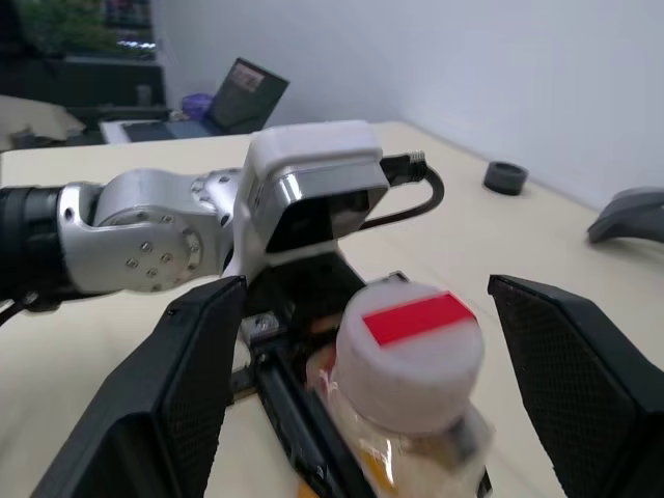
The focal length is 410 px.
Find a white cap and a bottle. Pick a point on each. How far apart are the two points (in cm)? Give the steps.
White cap: at (409, 339), depth ≈ 10.2 cm
Bottle: at (395, 381), depth ≈ 9.8 cm
Difference across the image ≈ 1.0 cm
Depth difference = 10.2 - 9.8 = 0.4 cm
Distance = √(difference across the image² + depth difference²) = √(1.0² + 0.4²) = 1.1 cm
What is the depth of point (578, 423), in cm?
7.0
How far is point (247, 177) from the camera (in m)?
0.149
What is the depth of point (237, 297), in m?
0.097
